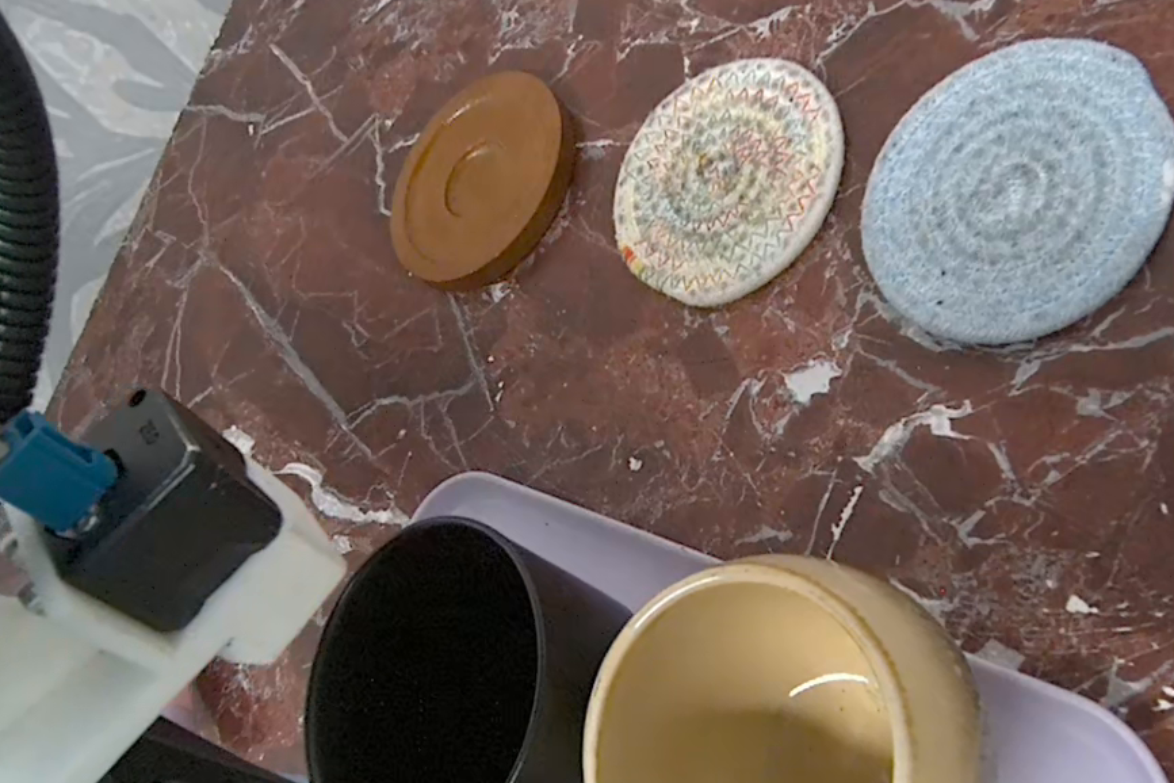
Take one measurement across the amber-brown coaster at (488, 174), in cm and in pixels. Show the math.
Real size ≈ 10.8 cm
Edge pixels: (429, 282), (539, 80)
Size in pixels = √((539 - 429)² + (282 - 80)²) = 230 px
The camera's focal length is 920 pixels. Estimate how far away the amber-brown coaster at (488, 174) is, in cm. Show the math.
Distance = focal length × real size / size in pixels = 920 × 10.8 / 230 = 43.2 cm
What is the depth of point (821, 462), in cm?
32.9
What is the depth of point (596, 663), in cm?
25.8
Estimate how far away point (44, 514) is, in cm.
15.9
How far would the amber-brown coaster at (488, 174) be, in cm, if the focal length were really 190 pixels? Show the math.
Distance = focal length × real size / size in pixels = 190 × 10.8 / 230 = 8.9 cm
